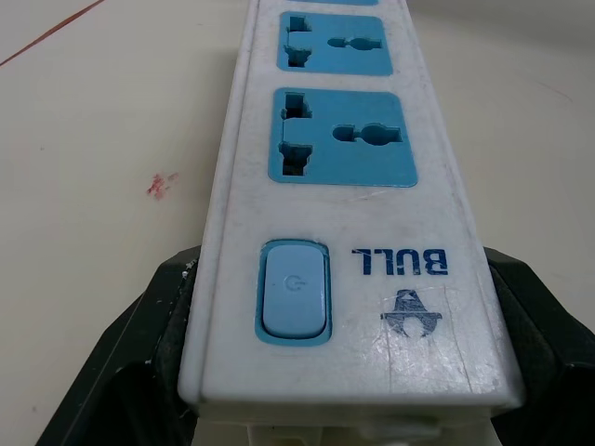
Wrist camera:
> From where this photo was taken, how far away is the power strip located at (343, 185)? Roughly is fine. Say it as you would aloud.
eighty millimetres
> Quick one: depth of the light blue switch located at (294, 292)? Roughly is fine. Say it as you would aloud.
sixty-six millimetres
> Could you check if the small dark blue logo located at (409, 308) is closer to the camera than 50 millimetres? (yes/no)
no
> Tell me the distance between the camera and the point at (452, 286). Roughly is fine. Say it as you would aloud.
sixty-eight millimetres
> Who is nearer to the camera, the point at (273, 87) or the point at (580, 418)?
the point at (580, 418)
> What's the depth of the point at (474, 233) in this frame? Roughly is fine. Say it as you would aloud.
seventy-six millimetres
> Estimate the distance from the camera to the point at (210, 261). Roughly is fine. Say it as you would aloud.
seventy millimetres
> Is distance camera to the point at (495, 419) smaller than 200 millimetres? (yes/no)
yes
